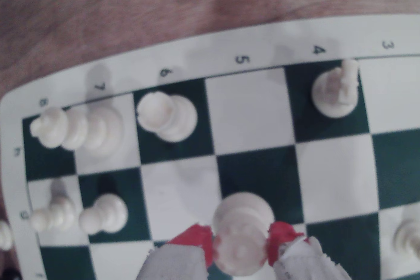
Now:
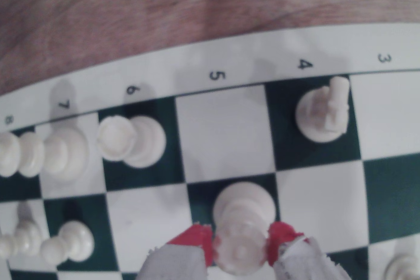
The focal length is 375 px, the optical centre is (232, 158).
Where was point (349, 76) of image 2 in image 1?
[357, 60]
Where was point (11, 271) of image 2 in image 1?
[41, 247]
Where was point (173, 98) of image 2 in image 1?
[203, 80]
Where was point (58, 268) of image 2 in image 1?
[91, 241]
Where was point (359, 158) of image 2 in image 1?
[367, 132]
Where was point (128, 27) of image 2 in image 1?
[159, 17]
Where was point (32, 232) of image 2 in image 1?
[66, 206]
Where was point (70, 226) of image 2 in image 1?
[105, 198]
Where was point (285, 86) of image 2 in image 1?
[302, 69]
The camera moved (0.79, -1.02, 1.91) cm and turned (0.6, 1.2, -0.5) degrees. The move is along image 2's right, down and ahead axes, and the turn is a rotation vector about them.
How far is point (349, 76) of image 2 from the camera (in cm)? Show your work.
In image 1: (357, 60)
Lens distortion: too large to triangulate
Depth by eye ≈ 15.0 cm
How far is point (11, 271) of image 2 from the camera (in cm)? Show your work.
In image 1: (41, 247)
Lens distortion: too large to triangulate
Depth by eye ≈ 16.3 cm
